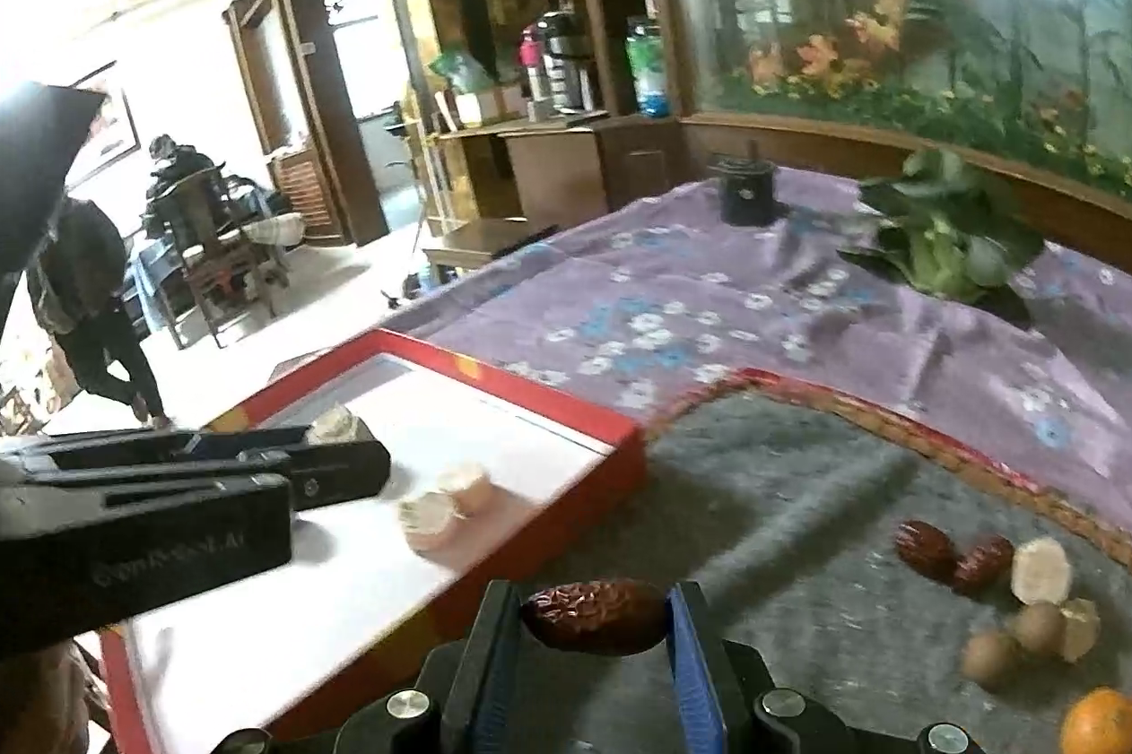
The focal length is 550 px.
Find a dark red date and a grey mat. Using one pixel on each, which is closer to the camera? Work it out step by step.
Dark red date: pixel (595, 617), depth: about 11.5 cm
Grey mat: pixel (804, 503), depth: about 23.2 cm
Depths: 11.5 < 23.2
Closer: dark red date
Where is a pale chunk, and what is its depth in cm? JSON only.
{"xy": [1040, 571], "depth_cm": 15.5}
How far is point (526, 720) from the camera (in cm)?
17.8
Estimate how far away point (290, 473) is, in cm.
13.0
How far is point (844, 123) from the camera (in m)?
1.062
